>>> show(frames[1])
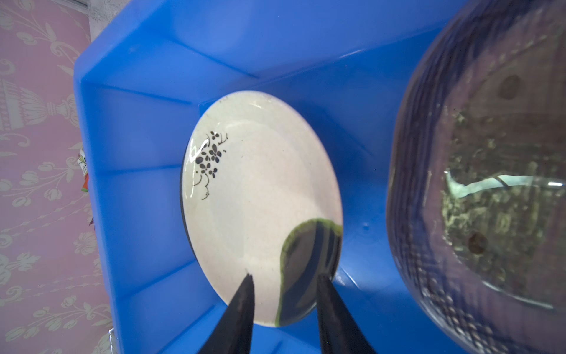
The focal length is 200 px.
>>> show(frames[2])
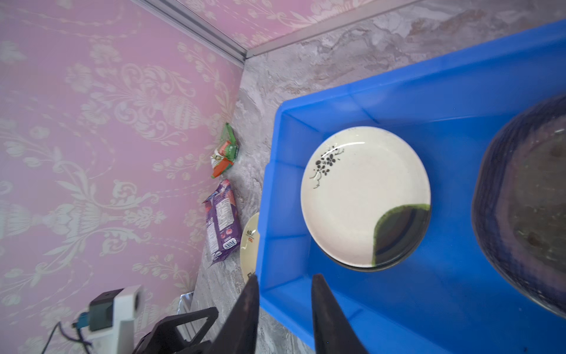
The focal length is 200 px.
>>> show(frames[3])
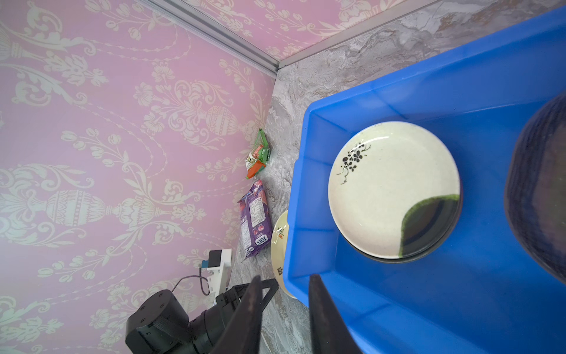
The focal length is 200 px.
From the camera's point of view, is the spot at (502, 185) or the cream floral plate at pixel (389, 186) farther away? Looks like the cream floral plate at pixel (389, 186).
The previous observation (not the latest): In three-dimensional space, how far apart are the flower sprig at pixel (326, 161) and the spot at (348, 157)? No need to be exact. 3 centimeters
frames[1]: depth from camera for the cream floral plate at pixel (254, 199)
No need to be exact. Approximately 16 centimeters.
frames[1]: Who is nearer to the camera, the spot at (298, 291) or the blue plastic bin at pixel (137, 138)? The spot at (298, 291) is nearer.
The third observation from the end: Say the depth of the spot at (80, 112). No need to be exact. It's about 14 centimeters away.
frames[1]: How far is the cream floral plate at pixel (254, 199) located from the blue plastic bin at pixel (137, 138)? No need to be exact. roughly 11 centimeters
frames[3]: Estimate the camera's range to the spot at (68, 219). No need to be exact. The depth is 45 centimeters.
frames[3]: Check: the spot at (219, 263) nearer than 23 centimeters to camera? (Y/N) N
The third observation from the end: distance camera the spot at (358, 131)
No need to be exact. Roughly 13 centimeters from the viewpoint.
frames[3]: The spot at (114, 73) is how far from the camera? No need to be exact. 45 centimeters.
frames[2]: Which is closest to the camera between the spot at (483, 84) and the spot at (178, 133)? Looks like the spot at (483, 84).
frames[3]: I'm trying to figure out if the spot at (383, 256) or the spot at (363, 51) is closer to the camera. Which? The spot at (383, 256), by the look of it.
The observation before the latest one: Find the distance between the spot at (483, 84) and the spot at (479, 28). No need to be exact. About 11 centimeters, straight-line.
